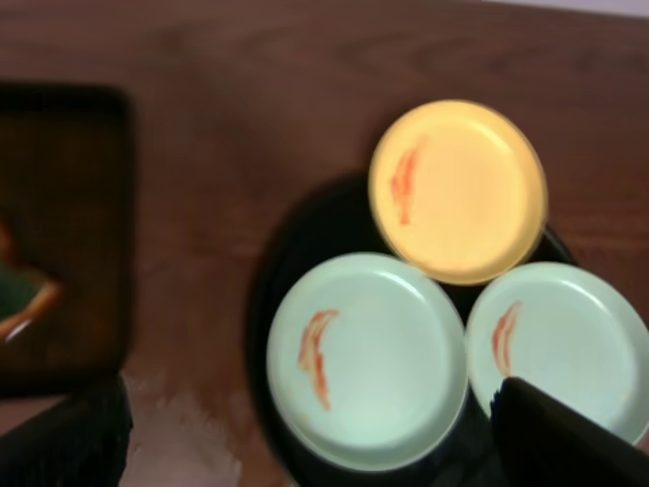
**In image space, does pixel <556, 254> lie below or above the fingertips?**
Pixel <556, 254> appears above the fingertips in the picture.

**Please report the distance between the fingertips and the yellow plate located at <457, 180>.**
Close to 0.402m.

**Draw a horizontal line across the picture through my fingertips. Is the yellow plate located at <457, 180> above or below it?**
The yellow plate located at <457, 180> appears above the fingertips in the picture.

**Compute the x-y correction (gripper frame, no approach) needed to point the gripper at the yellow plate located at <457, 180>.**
It's 0.151m to the right and 0.069m down in the gripper's frame.

